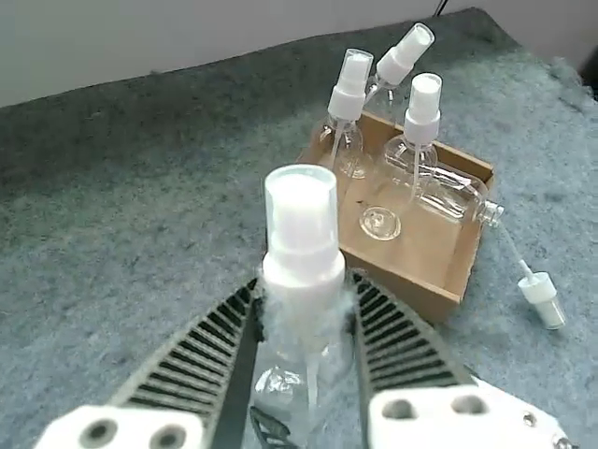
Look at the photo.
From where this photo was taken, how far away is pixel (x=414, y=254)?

roughly 35.6 centimeters

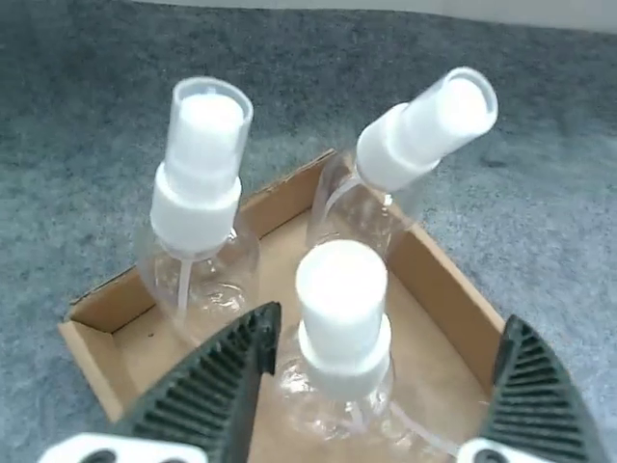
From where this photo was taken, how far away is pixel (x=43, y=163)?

roughly 24.6 centimeters

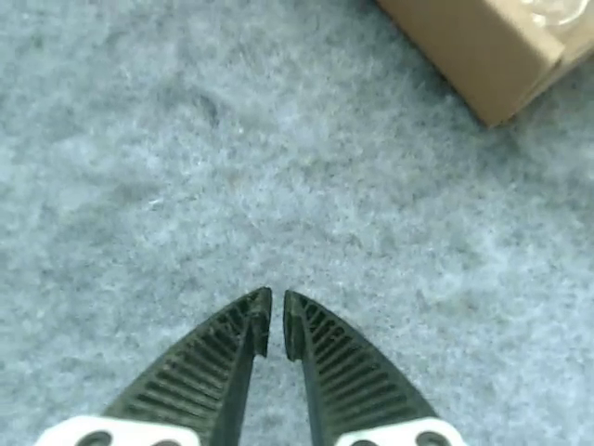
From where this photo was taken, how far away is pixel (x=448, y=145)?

roughly 14.2 centimeters

